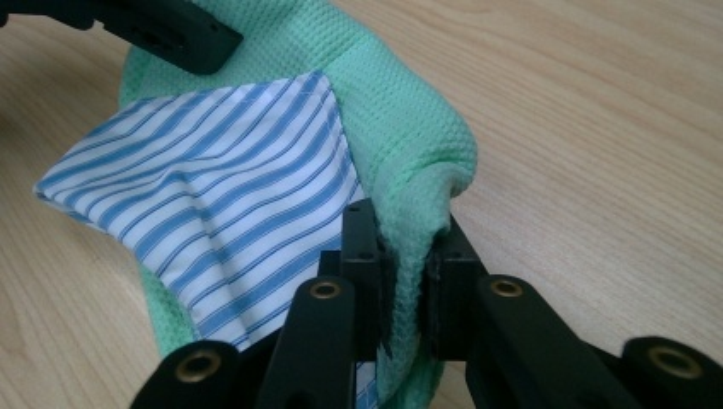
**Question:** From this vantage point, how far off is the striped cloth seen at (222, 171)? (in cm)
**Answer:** about 12.7 centimetres

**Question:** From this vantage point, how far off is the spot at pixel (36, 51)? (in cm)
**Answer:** about 19.3 centimetres

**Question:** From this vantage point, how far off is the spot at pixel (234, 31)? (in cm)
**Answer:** about 12.7 centimetres

